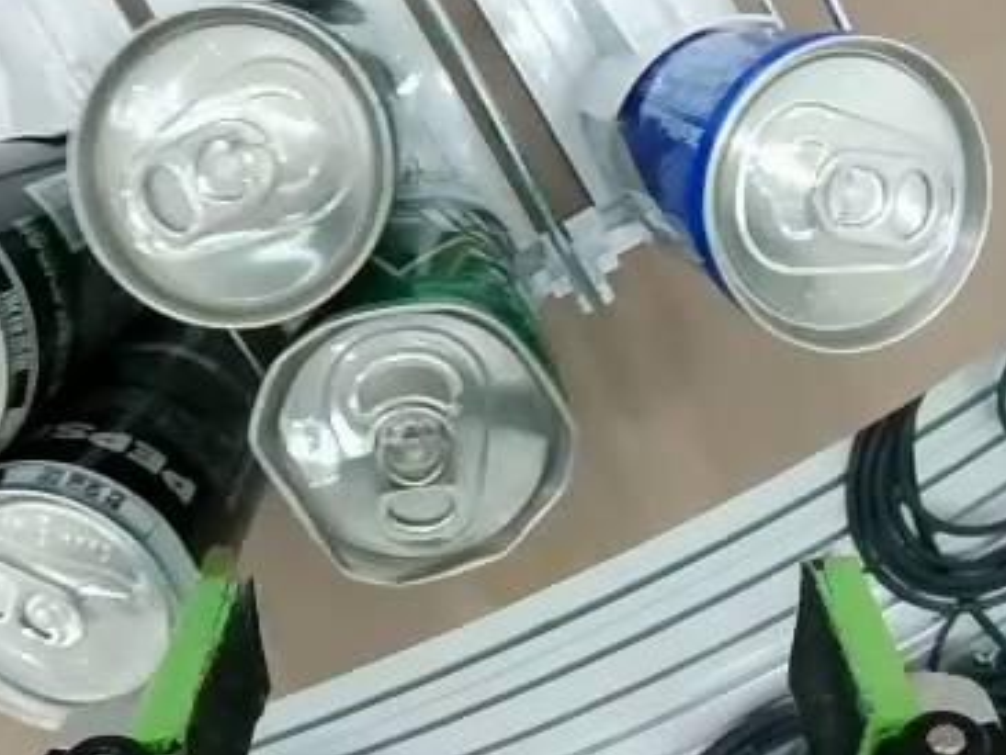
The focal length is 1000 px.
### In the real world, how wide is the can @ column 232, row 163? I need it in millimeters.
about 51 mm

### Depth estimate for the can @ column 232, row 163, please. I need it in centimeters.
about 15.1 cm

